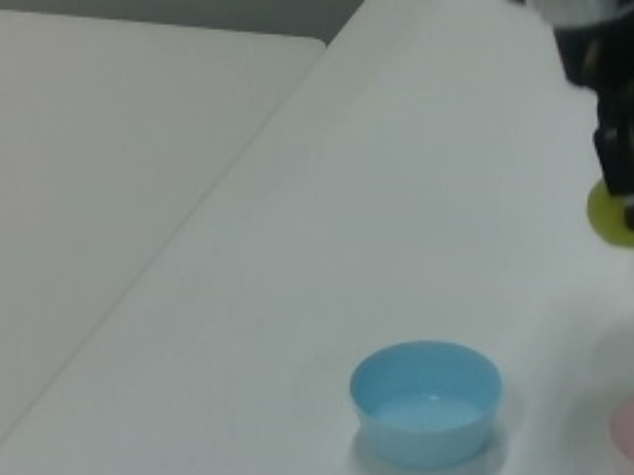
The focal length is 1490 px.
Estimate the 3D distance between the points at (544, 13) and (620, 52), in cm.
6.3
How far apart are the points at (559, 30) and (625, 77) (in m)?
0.062
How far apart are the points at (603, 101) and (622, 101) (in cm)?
1.4
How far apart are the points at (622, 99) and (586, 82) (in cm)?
3.0
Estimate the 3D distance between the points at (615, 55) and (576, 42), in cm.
3.0
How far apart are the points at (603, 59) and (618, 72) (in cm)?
1.5
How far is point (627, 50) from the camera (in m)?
1.091
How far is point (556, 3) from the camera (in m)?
1.078
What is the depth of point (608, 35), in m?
1.084
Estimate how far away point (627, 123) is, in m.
1.119
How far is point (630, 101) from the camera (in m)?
1.120
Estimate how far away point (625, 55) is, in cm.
109.3
